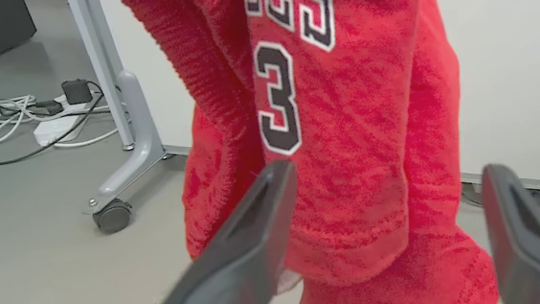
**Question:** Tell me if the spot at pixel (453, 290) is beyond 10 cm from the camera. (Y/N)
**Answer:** Y

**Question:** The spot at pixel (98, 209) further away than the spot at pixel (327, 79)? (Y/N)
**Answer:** Y

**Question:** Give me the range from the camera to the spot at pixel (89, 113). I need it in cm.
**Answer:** about 141.3 cm

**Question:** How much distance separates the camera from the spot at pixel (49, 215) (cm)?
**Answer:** about 106.4 cm

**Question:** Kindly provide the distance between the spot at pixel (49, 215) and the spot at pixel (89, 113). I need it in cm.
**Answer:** about 42.0 cm

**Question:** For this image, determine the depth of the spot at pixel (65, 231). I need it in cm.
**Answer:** about 100.1 cm

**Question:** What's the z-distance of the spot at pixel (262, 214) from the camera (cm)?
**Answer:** about 9.3 cm

